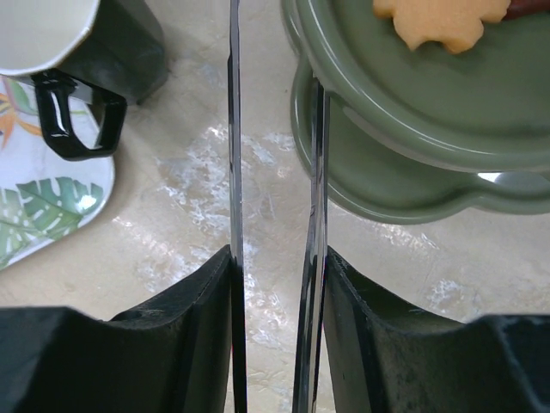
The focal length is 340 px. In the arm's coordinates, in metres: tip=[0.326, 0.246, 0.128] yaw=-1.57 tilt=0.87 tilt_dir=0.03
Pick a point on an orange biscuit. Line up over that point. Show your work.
Orange biscuit: at (449, 21)
Spot straight below the gripper: (286, 233)
Gap right in the image ≈ 0.058 m
Gap up in the image ≈ 0.079 m
Image right, in the arm's axes = (cos(yaw), sin(yaw)) = (cos(-1.57), sin(-1.57)) = (0.001, -1.000)
Image up, in the arm's axes = (-sin(yaw), cos(yaw)) = (1.000, 0.001)
Move = gap right × image right + gap up × image up = 0.058 × (0.001, -1.000) + 0.079 × (1.000, 0.001) = (0.079, -0.058) m
New position = tip + move = (0.326, 0.246) + (0.079, -0.058) = (0.405, 0.188) m
Length of the move = √(0.079² + (-0.058)²) = 0.098 m
Lined up before the move (within 0.02 m)? 0.098 ≥ 0.02, so no
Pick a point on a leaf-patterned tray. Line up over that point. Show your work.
Leaf-patterned tray: at (52, 195)
Spot straight below the gripper: (286, 233)
Gap right in the image ≈ -0.181 m
Gap up in the image ≈ 0.030 m
Image right, in the arm's axes = (cos(yaw), sin(yaw)) = (cos(-1.57), sin(-1.57)) = (0.001, -1.000)
Image up, in the arm's axes = (-sin(yaw), cos(yaw)) = (1.000, 0.001)
Move = gap right × image right + gap up × image up = -0.181 × (0.001, -1.000) + 0.030 × (1.000, 0.001) = (0.030, 0.181) m
New position = tip + move = (0.326, 0.246) + (0.030, 0.181) = (0.356, 0.427) m
Length of the move = √(0.030² + 0.181²) = 0.183 m
Lined up before the move (within 0.02 m)? 0.183 ≥ 0.02, so no
